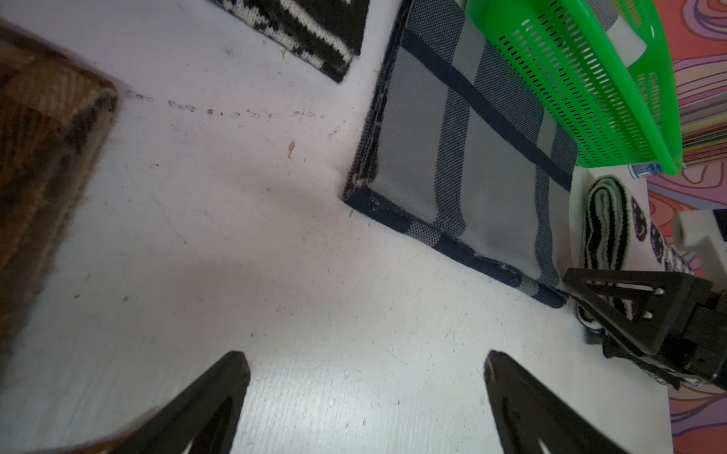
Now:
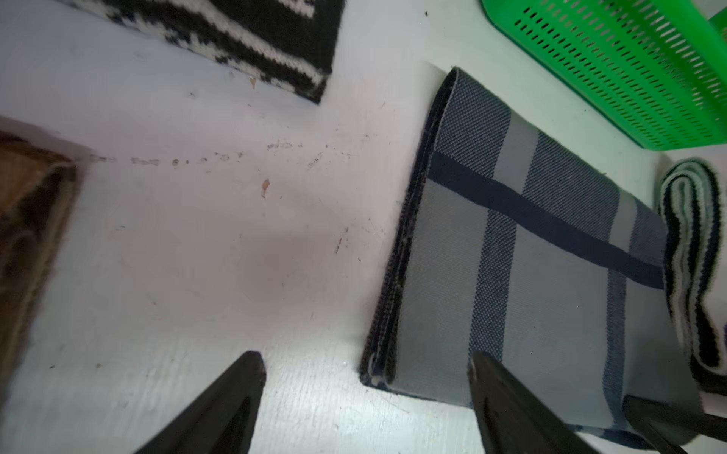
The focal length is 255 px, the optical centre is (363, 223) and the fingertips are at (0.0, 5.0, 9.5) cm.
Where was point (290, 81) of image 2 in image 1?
[324, 55]
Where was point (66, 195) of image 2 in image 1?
[104, 124]
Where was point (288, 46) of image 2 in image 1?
[329, 24]
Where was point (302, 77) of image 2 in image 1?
[336, 53]
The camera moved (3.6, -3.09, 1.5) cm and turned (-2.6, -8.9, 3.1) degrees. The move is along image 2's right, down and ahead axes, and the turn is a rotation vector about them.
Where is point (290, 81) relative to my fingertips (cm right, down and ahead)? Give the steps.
Same point in image 1: (324, 55)
Lens distortion: small
With the camera's turn undone = (324, 55) rotated by (2.6, 8.9, -3.1) degrees = (354, 42)
Shift in x = 354 - 290 = 64 px
Pixels from centre = 354 - 363 = -9 px
Depth = (focal length * move right - pixels from centre * move ahead) / shift = (255 * 3.6 - (-9) * 1.5) / 64 = (918 - (-13.5)) / 64 = 931.5 / 64 = 14.6 cm
Right of the camera ≈ -4.2 cm
Down from the camera ≈ -7.7 cm
From the fingertips = (right, down, depth) - fingertips = (-4.2, -7.7, 14.6) - (0.0, 5.0, 9.5) = (-4.2, -12.7, 5.1) cm
Would the fingertips close on that exact spot? no
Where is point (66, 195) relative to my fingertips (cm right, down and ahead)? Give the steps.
Same point in image 1: (104, 124)
Lens distortion: small
With the camera's turn undone = (104, 124) rotated by (2.6, 8.9, -3.1) degrees = (166, 136)
Shift in x = 166 - 66 = 100 px
Pixels from centre = 166 - 363 = -197 px
Depth = (focal length * move right - pixels from centre * move ahead) / shift = (255 * 3.6 - (-197) * 1.5) / 100 = (918 - (-295.5)) / 100 = 1213.5 / 100 = 12.1 cm
Right of the camera = (x - centre x) * depth / focal length = (66 - 363) * 12.1 / 255 = -14.1 cm
Down from the camera = (y - centre y) * depth / focal length = (195 - 223) * 12.1 / 255 = -1.3 cm
From the fingertips = (right, down, depth) - fingertips = (-14.1, -1.3, 12.1) - (0.0, 5.0, 9.5) = (-14.1, -6.3, 2.6) cm
Would the fingertips close on that exact spot? no
